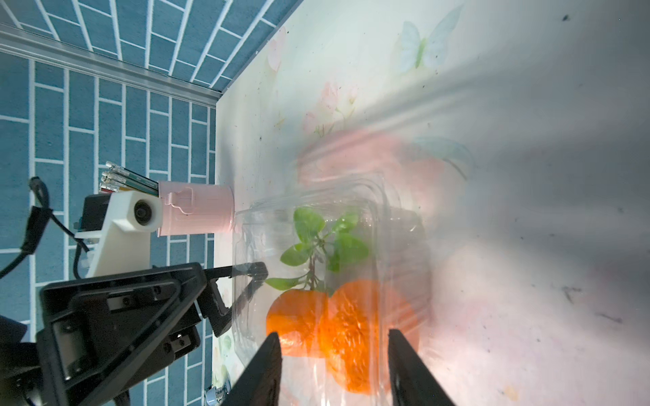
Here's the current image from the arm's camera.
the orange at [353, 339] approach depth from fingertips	14 mm
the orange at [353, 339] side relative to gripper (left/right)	Right
